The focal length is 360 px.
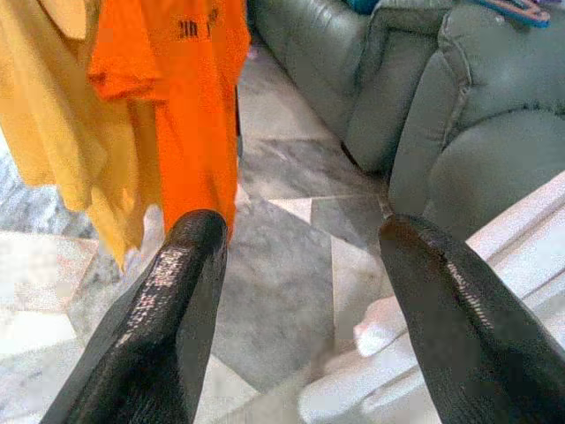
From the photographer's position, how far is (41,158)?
0.48m

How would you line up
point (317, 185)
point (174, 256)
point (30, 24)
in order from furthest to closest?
1. point (317, 185)
2. point (30, 24)
3. point (174, 256)

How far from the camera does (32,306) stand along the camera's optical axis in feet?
2.68

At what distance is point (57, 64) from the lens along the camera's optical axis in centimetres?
42.0

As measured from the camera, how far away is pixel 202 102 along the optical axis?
57.6cm

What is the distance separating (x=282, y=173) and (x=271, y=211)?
176 millimetres

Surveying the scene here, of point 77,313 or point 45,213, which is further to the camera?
point 45,213

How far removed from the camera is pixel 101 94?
438 millimetres

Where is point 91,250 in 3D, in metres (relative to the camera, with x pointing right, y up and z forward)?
(-0.502, -0.102, 0.926)

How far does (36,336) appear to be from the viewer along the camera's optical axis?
2.537ft

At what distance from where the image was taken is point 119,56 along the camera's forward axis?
0.41 m

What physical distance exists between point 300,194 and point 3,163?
3.043 ft

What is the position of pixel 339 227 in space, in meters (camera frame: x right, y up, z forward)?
(0.162, -0.048, 1.061)

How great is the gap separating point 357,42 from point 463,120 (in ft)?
1.30

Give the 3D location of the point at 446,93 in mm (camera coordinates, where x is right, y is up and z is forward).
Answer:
(345, 252, 761)

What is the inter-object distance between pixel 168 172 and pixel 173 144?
0.06m

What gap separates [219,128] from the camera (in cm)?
63.1

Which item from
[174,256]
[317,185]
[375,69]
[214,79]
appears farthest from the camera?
[317,185]

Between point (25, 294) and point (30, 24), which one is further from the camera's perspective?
point (25, 294)

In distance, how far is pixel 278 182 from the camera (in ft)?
3.82

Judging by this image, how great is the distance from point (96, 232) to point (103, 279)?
0.16 m

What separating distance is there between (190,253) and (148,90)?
463 millimetres

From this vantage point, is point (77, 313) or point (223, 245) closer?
point (223, 245)
